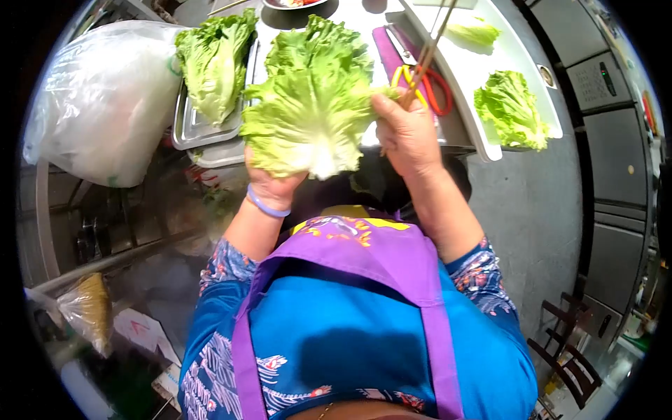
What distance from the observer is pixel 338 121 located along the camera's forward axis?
236 millimetres

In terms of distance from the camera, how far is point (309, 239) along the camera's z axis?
20.7cm

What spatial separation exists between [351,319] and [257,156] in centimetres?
21.5

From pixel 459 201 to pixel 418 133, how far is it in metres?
0.110

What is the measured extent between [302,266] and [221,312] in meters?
0.119

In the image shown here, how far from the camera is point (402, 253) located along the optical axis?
0.782 feet

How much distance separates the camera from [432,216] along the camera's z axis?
270 millimetres

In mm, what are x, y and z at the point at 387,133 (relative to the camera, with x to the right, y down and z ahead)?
(52, -98, 254)

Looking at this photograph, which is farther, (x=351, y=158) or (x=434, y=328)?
(x=351, y=158)

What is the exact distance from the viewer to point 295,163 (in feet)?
0.851

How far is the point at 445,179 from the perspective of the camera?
0.813 feet

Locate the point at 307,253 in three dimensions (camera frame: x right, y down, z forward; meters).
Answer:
(-0.034, 0.035, 0.184)

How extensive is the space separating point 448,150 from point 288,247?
1.301ft

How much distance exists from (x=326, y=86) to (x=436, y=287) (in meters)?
0.257

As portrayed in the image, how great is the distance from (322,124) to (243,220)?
0.556 ft

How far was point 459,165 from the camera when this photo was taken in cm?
43.5

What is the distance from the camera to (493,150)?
0.260 m

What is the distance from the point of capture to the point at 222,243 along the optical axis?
0.284 m

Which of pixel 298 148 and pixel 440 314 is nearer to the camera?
pixel 440 314

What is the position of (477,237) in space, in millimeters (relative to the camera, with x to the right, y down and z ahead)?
(193, 37, 271)
